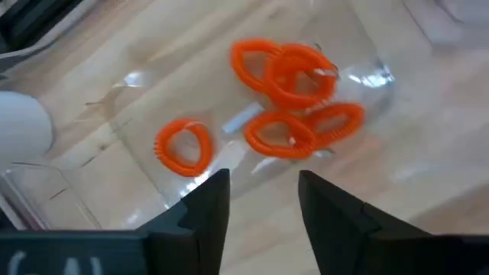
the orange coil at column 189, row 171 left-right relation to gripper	left
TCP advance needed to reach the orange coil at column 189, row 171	0.10 m
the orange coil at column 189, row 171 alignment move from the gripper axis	left by 0.06 m, down by 0.05 m
